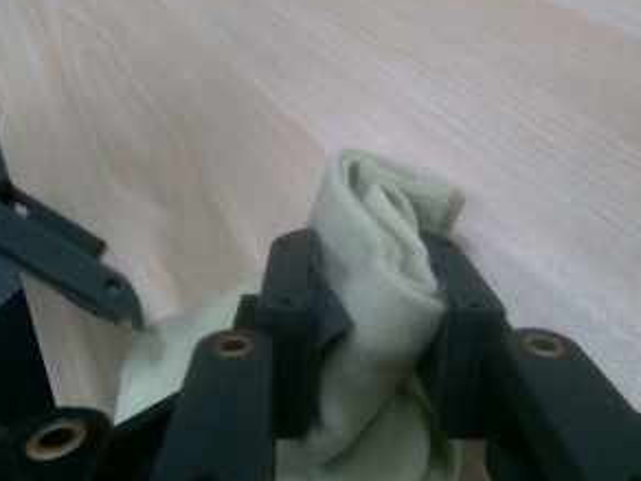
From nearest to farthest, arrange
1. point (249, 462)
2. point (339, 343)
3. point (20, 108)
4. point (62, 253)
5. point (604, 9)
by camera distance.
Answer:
1. point (249, 462)
2. point (339, 343)
3. point (62, 253)
4. point (604, 9)
5. point (20, 108)

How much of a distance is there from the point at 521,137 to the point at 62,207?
0.16m

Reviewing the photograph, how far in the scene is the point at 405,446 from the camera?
0.273 ft

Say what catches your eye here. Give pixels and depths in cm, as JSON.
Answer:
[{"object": "pale green sock", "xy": [367, 293], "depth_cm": 7.9}]

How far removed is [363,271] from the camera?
8.3cm

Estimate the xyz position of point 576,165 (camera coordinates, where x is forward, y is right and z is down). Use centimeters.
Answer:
(11.8, 6.3, -1.9)

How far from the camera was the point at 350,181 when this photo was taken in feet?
0.33

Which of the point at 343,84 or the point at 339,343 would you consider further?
the point at 343,84

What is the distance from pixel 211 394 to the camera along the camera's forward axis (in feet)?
0.19

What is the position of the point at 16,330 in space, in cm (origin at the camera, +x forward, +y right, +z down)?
(26.2, -16.9, 5.0)

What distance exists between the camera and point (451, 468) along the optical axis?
0.08 metres

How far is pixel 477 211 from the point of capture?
0.12m

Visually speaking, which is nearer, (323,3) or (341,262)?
(341,262)

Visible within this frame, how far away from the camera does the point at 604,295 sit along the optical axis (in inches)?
4.07

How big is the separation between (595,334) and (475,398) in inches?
1.69

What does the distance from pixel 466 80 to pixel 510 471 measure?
0.367 ft

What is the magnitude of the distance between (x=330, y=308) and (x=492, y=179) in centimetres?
6.7

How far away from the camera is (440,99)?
14.2 cm
